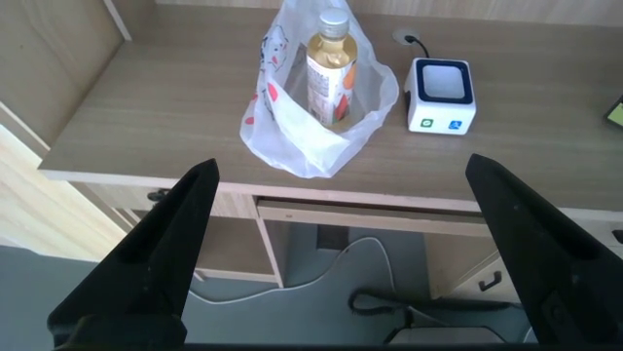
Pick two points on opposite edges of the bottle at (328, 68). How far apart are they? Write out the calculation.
True span ≈ 6.7 cm
Edges: (308, 67), (356, 70)
Span in pixels = √((356 - 308)² + (70 - 67)²) = 48 px
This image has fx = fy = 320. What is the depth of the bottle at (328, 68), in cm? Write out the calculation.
Depth = focal length × true span / span in pixels = 320 × 6.7 / 48 = 44.7 cm
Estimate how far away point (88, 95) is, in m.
0.566
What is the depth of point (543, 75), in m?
0.618
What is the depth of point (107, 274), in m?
0.074
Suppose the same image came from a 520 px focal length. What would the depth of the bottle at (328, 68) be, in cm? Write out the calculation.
Depth = focal length × true span / span in pixels = 520 × 6.7 / 48 = 72.6 cm
